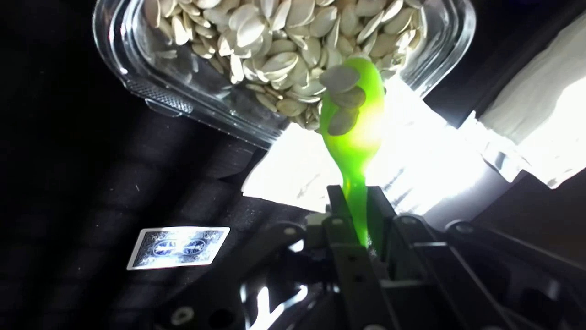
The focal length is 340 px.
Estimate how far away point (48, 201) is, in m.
0.25
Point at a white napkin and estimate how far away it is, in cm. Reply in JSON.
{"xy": [286, 174], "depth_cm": 32.4}
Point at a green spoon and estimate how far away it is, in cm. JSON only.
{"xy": [352, 153], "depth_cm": 14.4}
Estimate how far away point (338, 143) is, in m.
0.14
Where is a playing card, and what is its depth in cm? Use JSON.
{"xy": [179, 248], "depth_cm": 35.8}
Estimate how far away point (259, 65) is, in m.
0.20
